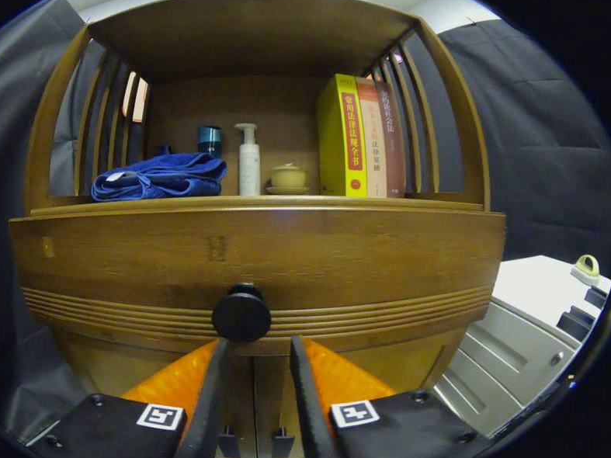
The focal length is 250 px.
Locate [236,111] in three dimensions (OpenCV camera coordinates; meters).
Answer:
(-0.167, -0.361, 0.590)

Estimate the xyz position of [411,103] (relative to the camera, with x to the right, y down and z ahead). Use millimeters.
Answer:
(220, -281, 414)

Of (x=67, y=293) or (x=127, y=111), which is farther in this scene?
(x=127, y=111)

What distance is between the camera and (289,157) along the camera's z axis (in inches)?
24.35

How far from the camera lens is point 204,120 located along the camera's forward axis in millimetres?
576

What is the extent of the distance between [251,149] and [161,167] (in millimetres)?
273

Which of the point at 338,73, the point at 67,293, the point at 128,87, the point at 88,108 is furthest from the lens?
the point at 338,73

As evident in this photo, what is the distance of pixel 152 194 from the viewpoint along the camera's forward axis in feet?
0.95

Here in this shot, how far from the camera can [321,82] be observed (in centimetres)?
62.1

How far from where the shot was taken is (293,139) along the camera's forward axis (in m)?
0.62

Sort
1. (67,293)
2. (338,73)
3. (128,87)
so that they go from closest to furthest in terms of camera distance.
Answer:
(67,293) → (128,87) → (338,73)

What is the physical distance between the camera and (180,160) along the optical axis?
0.35 m

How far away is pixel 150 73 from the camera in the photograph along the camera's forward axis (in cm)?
45.4

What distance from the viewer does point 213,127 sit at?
52.8 cm

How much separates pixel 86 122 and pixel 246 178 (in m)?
0.37

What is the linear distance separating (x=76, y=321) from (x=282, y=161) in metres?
0.57

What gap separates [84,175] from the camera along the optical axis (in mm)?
296

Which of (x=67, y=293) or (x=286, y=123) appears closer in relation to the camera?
(x=67, y=293)

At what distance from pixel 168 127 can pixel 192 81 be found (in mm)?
183

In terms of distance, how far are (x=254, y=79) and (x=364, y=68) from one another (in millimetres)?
306

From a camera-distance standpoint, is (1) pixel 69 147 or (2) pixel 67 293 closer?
(2) pixel 67 293

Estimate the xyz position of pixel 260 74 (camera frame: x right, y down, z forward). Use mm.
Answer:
(-101, -501, 585)

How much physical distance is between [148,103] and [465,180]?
29.69 inches
